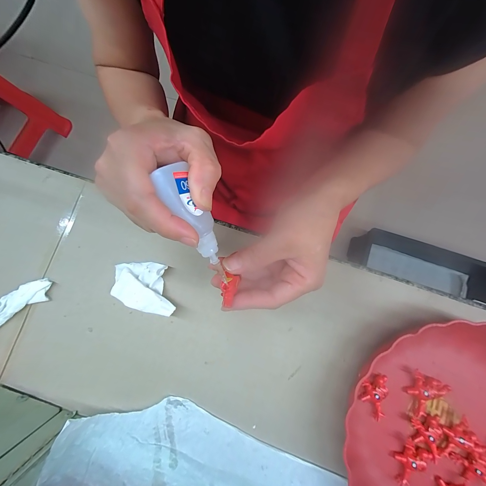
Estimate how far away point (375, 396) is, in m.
0.267
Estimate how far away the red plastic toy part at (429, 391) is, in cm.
27.5
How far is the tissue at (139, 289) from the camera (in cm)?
29.2
